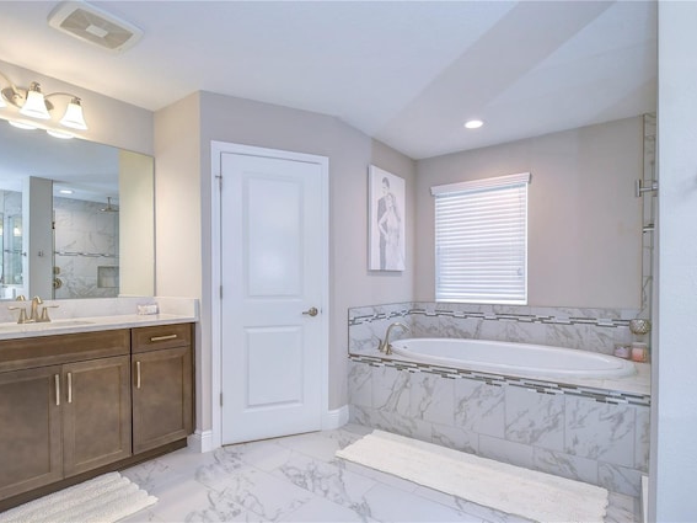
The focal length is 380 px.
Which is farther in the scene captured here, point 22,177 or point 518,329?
point 518,329

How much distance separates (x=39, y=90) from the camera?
230 cm

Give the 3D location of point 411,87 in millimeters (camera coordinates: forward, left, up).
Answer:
(2485, -411, 1133)

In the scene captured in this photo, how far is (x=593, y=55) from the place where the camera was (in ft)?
6.71

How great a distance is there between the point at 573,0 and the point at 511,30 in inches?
11.0

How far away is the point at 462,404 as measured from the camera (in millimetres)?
2491

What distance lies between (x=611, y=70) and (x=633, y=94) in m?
0.45

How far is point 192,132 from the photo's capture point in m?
2.59

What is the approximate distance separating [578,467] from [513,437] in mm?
355

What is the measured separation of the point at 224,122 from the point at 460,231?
2.33 meters

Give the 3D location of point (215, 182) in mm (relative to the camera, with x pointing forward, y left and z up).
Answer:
(2571, 879, 523)

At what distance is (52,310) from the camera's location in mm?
2442

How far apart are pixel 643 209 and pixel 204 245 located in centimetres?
317

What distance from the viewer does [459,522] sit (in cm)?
177

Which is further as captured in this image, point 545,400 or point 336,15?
point 545,400

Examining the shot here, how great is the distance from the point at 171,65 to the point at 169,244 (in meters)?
1.15

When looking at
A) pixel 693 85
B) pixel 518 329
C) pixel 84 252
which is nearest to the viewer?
pixel 693 85

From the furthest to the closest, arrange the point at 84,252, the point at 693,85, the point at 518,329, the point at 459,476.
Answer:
the point at 518,329 → the point at 84,252 → the point at 459,476 → the point at 693,85

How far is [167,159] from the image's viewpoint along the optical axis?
2.78m

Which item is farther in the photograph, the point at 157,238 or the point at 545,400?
the point at 157,238

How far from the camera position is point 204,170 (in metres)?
2.55

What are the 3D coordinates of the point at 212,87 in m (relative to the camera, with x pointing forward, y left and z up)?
(2.51, 0.88, 1.12)

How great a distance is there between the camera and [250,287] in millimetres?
2683
